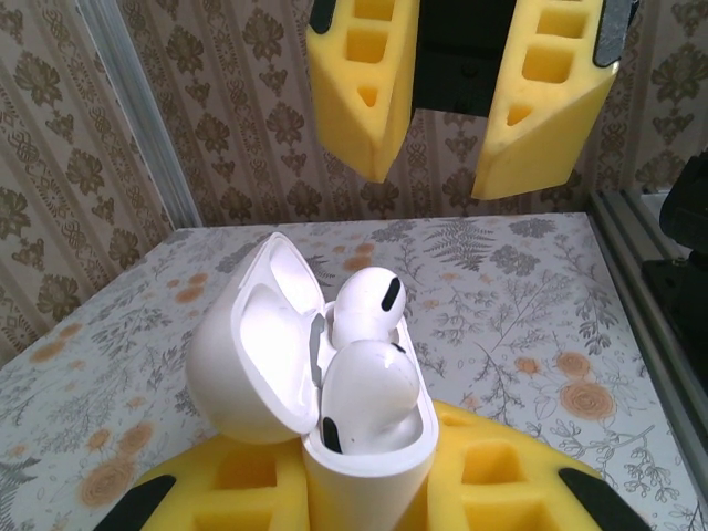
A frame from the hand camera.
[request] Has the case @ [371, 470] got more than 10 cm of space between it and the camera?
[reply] no
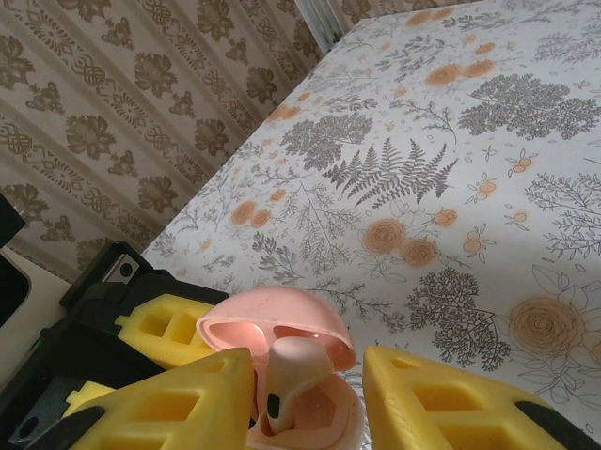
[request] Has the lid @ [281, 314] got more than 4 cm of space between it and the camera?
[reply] yes
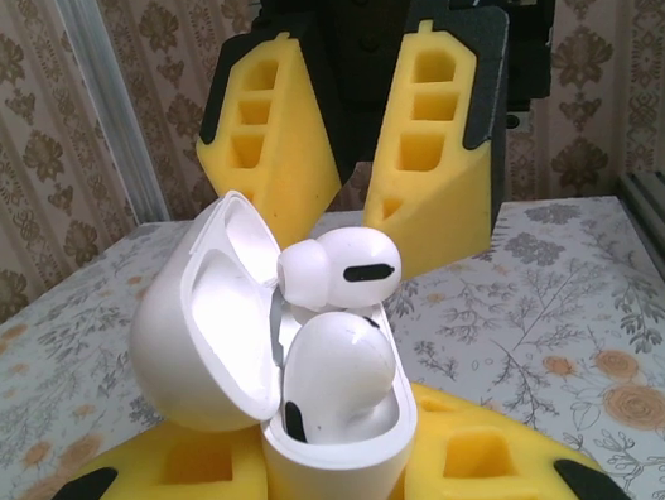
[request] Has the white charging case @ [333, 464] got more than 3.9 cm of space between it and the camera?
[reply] yes
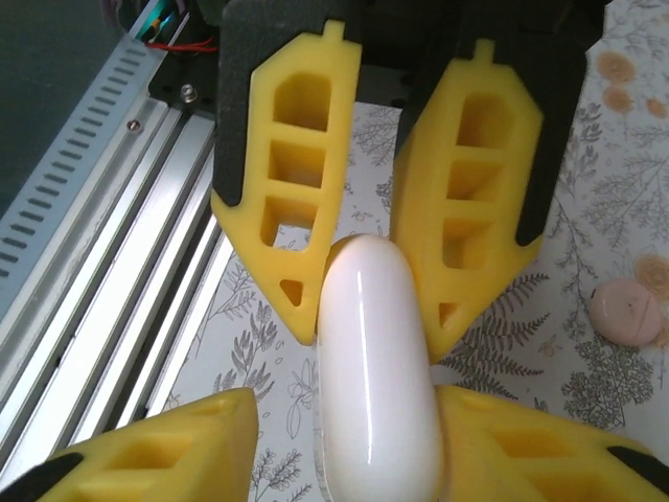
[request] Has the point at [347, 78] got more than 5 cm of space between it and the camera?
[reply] yes
